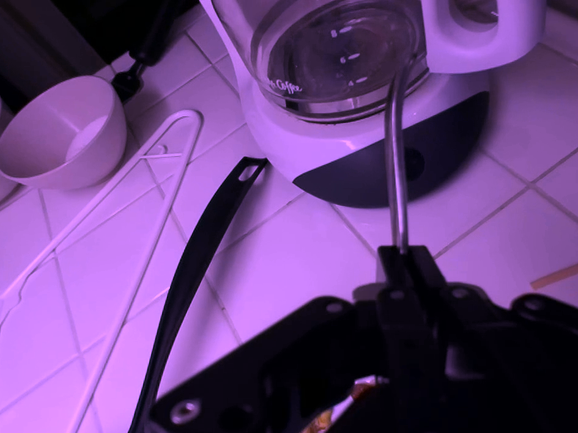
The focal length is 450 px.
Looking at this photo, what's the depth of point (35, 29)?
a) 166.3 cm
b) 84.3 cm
a)
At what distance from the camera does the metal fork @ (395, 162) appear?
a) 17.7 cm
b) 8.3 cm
a)
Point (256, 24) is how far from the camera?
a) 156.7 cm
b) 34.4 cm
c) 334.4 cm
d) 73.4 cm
b)
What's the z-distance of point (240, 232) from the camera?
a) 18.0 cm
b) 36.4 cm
b)
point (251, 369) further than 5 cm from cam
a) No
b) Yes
b)
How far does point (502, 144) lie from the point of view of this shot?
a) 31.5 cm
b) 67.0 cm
a)
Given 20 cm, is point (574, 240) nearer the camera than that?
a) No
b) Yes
a)
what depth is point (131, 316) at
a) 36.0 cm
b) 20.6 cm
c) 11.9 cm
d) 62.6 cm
a)
